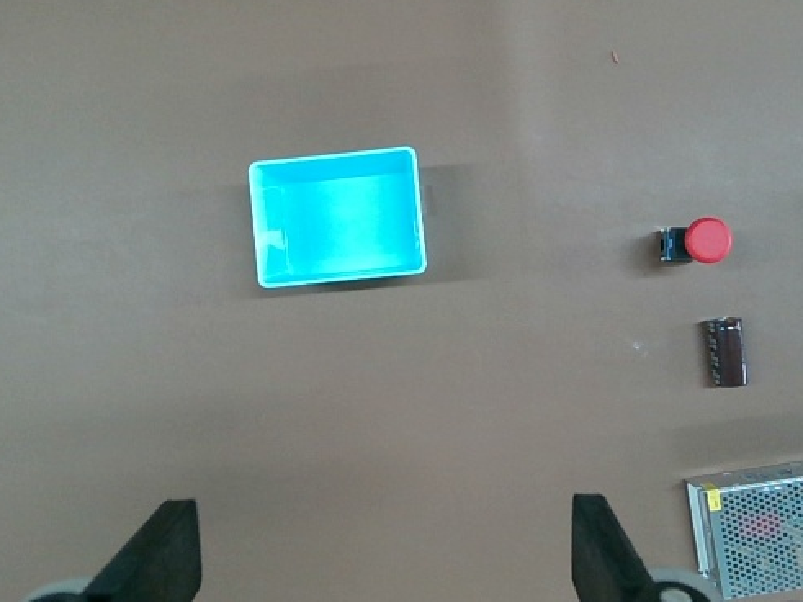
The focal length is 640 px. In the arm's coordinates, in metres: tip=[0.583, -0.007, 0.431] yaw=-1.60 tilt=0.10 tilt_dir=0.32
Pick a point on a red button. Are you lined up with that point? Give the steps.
Red button: pixel (708, 236)
Spot straight below the gripper: (435, 341)
Gap right in the image ≈ 0.228 m
Gap up in the image ≈ 0.091 m
Image right, in the arm's axes = (cos(yaw), sin(yaw)) = (cos(-1.60), sin(-1.60)) = (-0.029, -1.000)
Image up, in the arm's axes = (-sin(yaw), cos(yaw)) = (1.000, -0.029)
Move = gap right * image right + gap up * image up = 0.228 * (-0.029, -1.000) + 0.091 * (1.000, -0.029) = (0.084, -0.231) m
Target = tip + move = (0.583, -0.007) + (0.084, -0.231) = (0.667, -0.238) m
Length of the move = sqrt(0.084^2 + (-0.231)^2) = 0.246 m
Lined up (within 0.02 m)? 0.246 >= 0.02, so no
